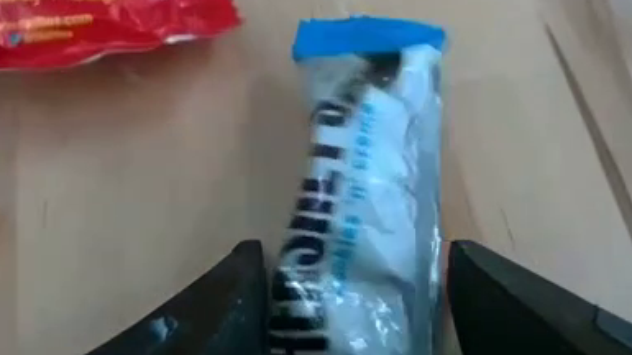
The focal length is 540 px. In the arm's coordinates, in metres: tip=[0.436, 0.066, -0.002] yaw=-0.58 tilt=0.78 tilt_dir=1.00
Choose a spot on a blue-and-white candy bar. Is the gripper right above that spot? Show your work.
Blue-and-white candy bar: at (357, 199)
Going straight down, the gripper lands at: (373, 272)
Gap right in the image ~ -0.004 m
Gap up in the image ~ 0.009 m
Image right, in the arm's axes = (cos(yaw), sin(yaw)) = (cos(-0.58), sin(-0.58)) = (0.836, -0.548)
Image up, in the arm's axes = (-sin(yaw), cos(yaw)) = (0.548, 0.836)
Move = gap right * image right + gap up * image up = -0.004 * (0.836, -0.548) + 0.009 * (0.548, 0.836) = (0.002, 0.010) m
New position = tip + move = (0.436, 0.066) + (0.002, 0.010) = (0.438, 0.076) m
Distance to move = sqrt(0.002**2 + 0.010**2) = 0.010 m
Lined up (within 0.02 m)? 0.010 < 0.02, so yes
